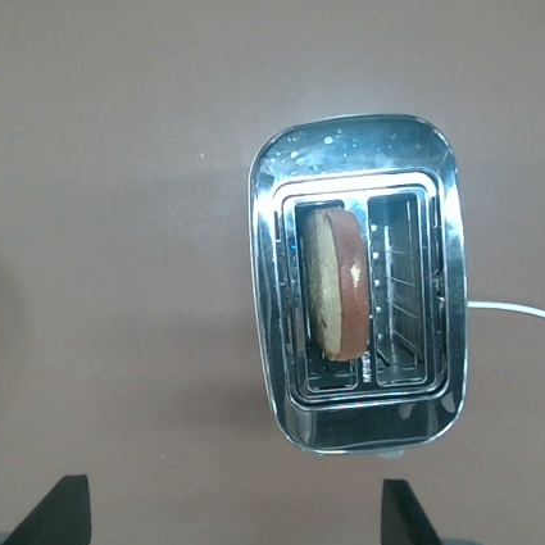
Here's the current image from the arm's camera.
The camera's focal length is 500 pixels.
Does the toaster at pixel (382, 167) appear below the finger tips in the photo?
nope
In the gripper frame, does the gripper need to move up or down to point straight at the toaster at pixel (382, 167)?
up
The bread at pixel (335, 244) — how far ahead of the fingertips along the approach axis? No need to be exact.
16 cm
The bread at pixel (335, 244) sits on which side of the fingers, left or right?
right
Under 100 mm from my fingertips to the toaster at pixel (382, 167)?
nope
